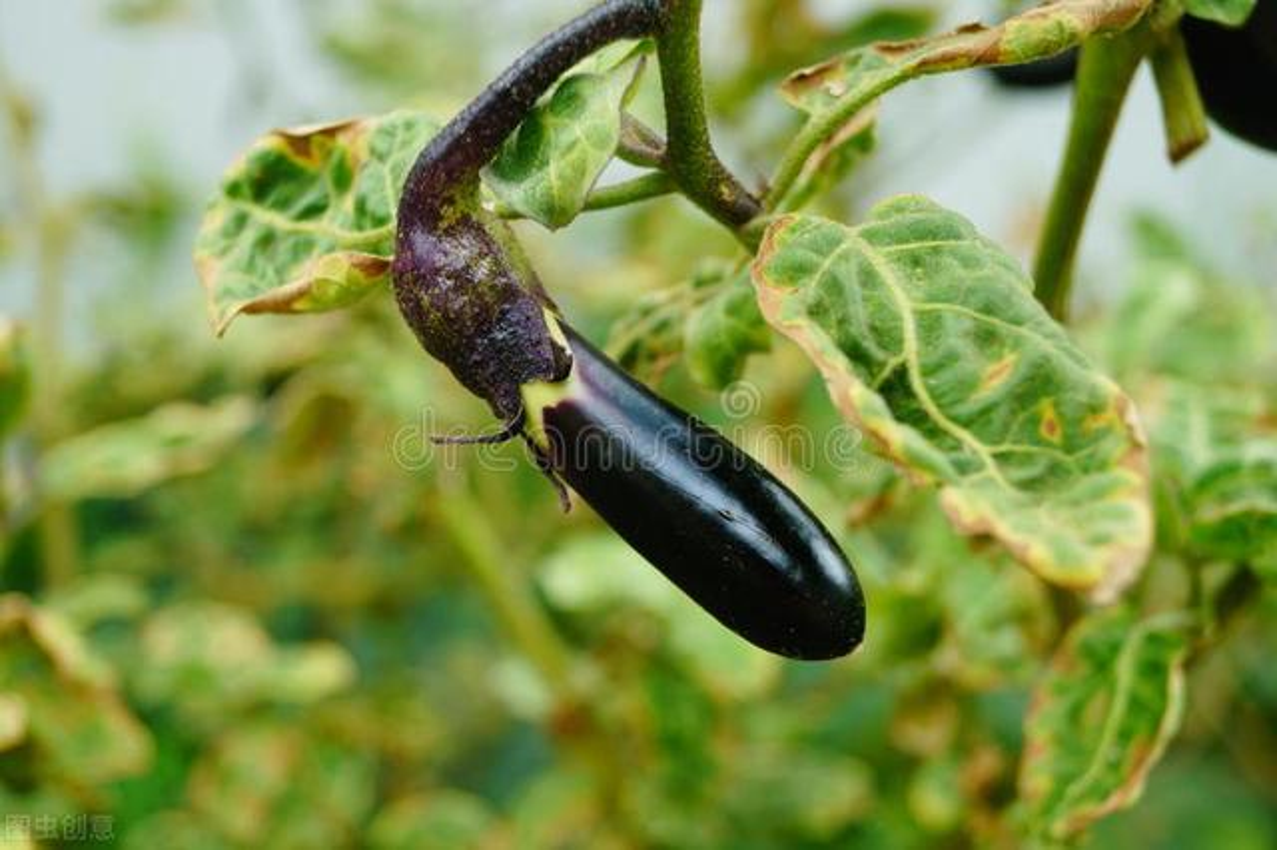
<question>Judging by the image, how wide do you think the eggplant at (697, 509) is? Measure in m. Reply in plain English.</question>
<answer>The eggplant at (697, 509) has a width of 0.036 meters.</answer>
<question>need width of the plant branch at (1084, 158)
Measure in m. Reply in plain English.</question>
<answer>The width across the plant branch at (1084, 158) works out to 0.012 meters.</answer>
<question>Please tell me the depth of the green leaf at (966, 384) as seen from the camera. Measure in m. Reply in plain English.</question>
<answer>The range from the camera to the green leaf at (966, 384) is 0.498 meters.</answer>
